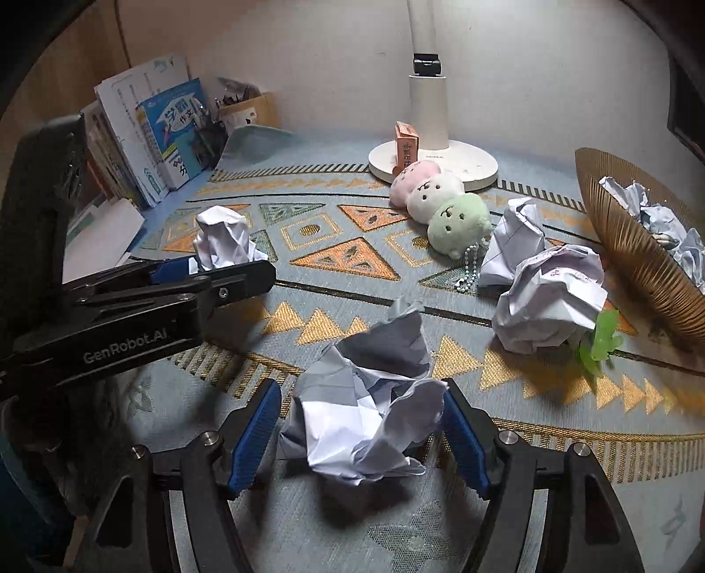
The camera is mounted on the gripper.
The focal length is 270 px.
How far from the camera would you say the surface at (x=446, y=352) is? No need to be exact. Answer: approx. 14 cm
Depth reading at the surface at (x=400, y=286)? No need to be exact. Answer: approx. 18 cm
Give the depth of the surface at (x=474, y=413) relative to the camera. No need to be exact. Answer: approx. 9 cm
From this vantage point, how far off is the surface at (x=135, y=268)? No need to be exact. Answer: approx. 13 cm
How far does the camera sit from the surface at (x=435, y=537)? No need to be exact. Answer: approx. 9 cm
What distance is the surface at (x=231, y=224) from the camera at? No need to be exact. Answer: approx. 13 cm
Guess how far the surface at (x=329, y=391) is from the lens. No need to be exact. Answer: approx. 10 cm
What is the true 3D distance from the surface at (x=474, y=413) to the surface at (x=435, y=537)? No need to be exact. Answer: approx. 6 cm
